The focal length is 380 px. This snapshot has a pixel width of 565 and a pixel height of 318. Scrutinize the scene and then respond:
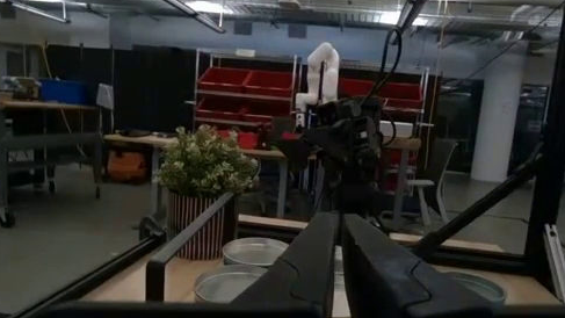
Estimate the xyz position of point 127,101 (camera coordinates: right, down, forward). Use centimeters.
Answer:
(-185.2, -68.4, 465.4)

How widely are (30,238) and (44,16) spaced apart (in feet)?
11.440

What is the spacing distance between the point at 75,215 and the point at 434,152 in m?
3.311

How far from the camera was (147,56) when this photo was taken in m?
4.738

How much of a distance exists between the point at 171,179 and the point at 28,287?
2.176 m

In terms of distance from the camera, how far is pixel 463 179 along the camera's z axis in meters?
4.712

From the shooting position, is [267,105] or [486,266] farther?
[267,105]

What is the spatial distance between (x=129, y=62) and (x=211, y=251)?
15.055ft

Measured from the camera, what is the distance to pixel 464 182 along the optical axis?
4.620m

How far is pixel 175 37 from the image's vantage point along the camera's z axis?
527.8 centimetres

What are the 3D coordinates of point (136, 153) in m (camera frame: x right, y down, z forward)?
(-1.711, -0.057, 4.553)

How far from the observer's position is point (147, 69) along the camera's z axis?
15.421ft

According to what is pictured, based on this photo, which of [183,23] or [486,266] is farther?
[183,23]

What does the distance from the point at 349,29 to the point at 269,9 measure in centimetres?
111.7

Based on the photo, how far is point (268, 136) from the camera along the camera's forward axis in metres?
3.421

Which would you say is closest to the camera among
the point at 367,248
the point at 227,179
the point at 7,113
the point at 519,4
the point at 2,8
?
the point at 367,248

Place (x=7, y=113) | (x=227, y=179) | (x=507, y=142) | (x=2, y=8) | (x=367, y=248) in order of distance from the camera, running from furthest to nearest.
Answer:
(x=2, y=8)
(x=507, y=142)
(x=7, y=113)
(x=227, y=179)
(x=367, y=248)

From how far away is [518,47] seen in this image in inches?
185.47

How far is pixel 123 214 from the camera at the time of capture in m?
3.747

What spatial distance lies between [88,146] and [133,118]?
64.5 cm

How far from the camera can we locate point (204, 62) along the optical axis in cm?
491.5

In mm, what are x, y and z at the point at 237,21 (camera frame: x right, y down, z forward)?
(-612, -1886, 5269)

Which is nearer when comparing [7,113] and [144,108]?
[7,113]
